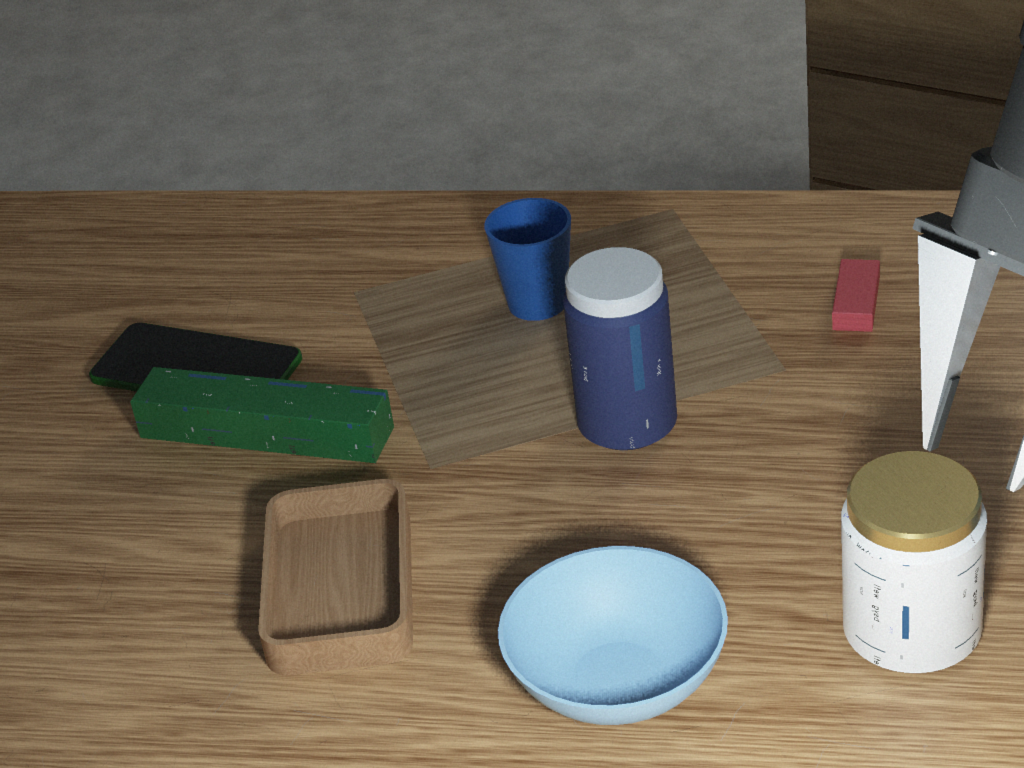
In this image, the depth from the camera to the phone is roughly 1.63 meters.
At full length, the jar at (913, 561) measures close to 0.14 meters.
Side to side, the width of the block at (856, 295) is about 0.03 meters.
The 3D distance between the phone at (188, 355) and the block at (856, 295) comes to 0.52 meters.
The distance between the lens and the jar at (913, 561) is 1.23 meters.
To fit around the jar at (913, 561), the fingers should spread 0.08 meters.
